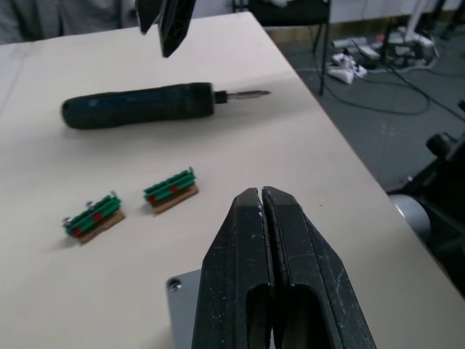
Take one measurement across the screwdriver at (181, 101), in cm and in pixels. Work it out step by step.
Actual size ≈ 24.8 cm
Endpoints: (61, 115), (269, 92)
Size in pixels = √((269 - 61)² + (115 - 92)²) = 209 px
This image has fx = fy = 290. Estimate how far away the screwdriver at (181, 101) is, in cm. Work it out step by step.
Depth = focal length · actual size / size in pixels = 290 · 24.8 / 209 = 34.4 cm
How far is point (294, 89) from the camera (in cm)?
37.5
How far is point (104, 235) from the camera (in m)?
0.243
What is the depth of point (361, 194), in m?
0.258
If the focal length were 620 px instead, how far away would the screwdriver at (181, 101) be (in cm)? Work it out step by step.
Depth = focal length · actual size / size in pixels = 620 · 24.8 / 209 = 73.6 cm
